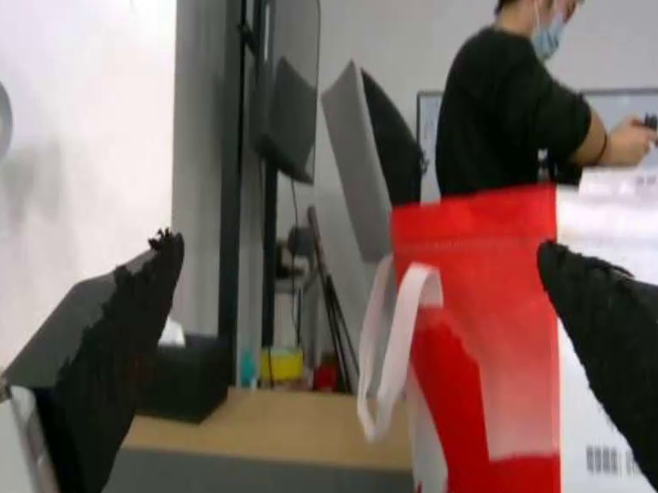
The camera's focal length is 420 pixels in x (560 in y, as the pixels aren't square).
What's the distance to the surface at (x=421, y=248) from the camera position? It's roughly 346 millimeters from the lens.
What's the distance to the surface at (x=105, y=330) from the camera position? It's roughly 82 millimeters from the lens.
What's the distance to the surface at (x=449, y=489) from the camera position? It's roughly 335 millimeters from the lens.
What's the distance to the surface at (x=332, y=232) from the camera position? It's roughly 3143 millimeters from the lens.
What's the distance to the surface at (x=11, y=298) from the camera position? It's roughly 930 millimeters from the lens.
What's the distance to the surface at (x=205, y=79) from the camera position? It's roughly 1044 millimeters from the lens.
